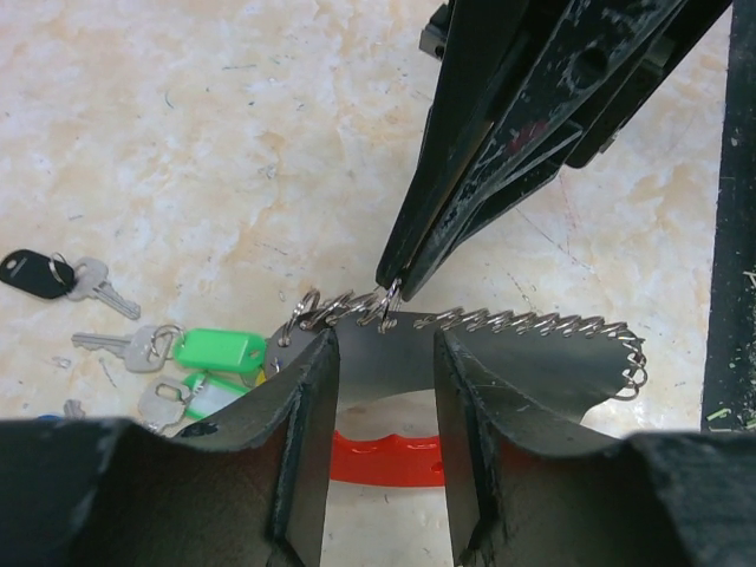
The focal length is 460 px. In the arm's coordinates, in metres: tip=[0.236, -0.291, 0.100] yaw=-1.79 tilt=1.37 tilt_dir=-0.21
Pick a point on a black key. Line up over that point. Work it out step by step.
Black key: at (25, 268)
Spot straight below the gripper: (388, 350)
Error right in the image ≈ -0.207 m
Error up in the image ≈ 0.073 m
Image right, in the arm's axes = (cos(yaw), sin(yaw)) = (cos(-1.79), sin(-1.79)) = (-0.217, -0.976)
Image up, in the arm's axes = (-sin(yaw), cos(yaw)) = (0.976, -0.217)
Move = error right * image right + error up * image up = -0.207 * (-0.217, -0.976) + 0.073 * (0.976, -0.217) = (0.116, 0.186) m
New position = tip + move = (0.236, -0.291) + (0.116, 0.186) = (0.352, -0.105) m
Length of the move = sqrt(0.116^2 + 0.186^2) = 0.219 m
Already lined up (within 0.02 m)? 0.219 >= 0.02, so no
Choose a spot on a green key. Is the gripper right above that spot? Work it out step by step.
Green key: at (208, 349)
Spot straight below the gripper: (388, 350)
Error right in the image ≈ -0.095 m
Error up in the image ≈ 0.027 m
Image right, in the arm's axes = (cos(yaw), sin(yaw)) = (cos(-1.79), sin(-1.79)) = (-0.217, -0.976)
Image up, in the arm's axes = (-sin(yaw), cos(yaw)) = (0.976, -0.217)
Move = error right * image right + error up * image up = -0.095 * (-0.217, -0.976) + 0.027 * (0.976, -0.217) = (0.047, 0.087) m
New position = tip + move = (0.236, -0.291) + (0.047, 0.087) = (0.283, -0.204) m
Length of the move = sqrt(0.047^2 + 0.087^2) = 0.099 m
Lined up (within 0.02 m)? 0.099 >= 0.02, so no
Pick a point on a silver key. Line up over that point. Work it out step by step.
Silver key: at (92, 284)
Spot straight below the gripper: (388, 350)
Error right in the image ≈ -0.168 m
Error up in the image ≈ 0.065 m
Image right, in the arm's axes = (cos(yaw), sin(yaw)) = (cos(-1.79), sin(-1.79)) = (-0.217, -0.976)
Image up, in the arm's axes = (-sin(yaw), cos(yaw)) = (0.976, -0.217)
Move = error right * image right + error up * image up = -0.168 * (-0.217, -0.976) + 0.065 * (0.976, -0.217) = (0.100, 0.150) m
New position = tip + move = (0.236, -0.291) + (0.100, 0.150) = (0.336, -0.141) m
Length of the move = sqrt(0.100^2 + 0.150^2) = 0.180 m
Already lined up (within 0.02 m)? 0.180 >= 0.02, so no
